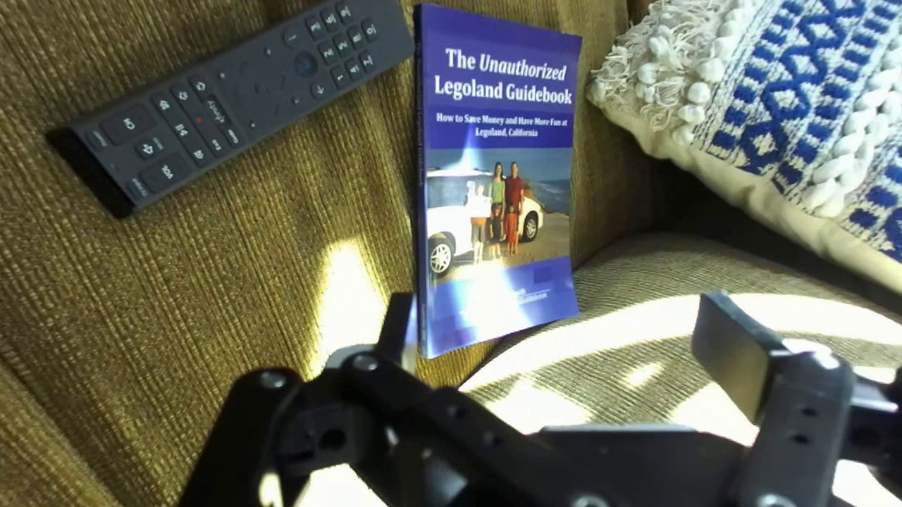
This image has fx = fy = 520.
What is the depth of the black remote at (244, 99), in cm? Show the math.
True size: about 18.2 cm
Opposite edges: (80, 177), (406, 23)
Apparent size = sqrt((406 - 80)^2 + (177 - 23)^2) = 361 px
Depth = focal length * true size / apparent size = 520 * 18.2 / 361 = 26.2 cm
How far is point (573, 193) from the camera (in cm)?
46.4
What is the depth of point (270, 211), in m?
0.289
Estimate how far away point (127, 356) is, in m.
0.257
